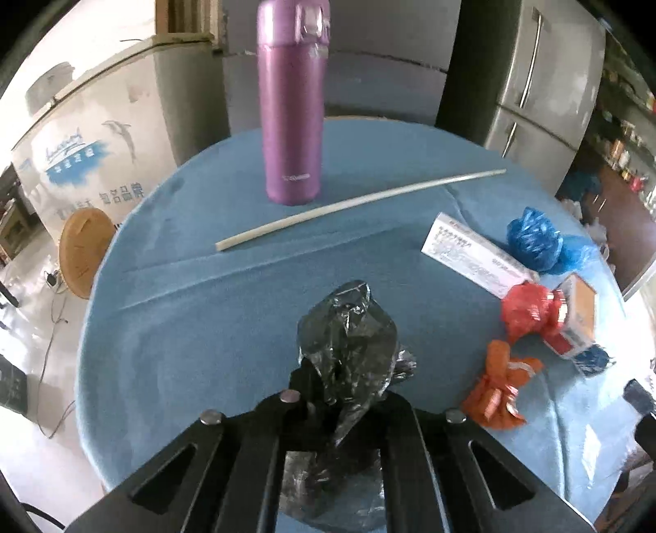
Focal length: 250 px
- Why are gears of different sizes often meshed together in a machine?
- They change the speed and turning force passed from one shaft to another.
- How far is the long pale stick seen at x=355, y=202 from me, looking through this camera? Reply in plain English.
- It's about 267 millimetres away.
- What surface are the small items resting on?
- They are on a round table covered with a blue cloth.
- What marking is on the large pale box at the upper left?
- It has blue printed writing and a blue picture on its side.
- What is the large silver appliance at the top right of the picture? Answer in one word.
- Refrigerator
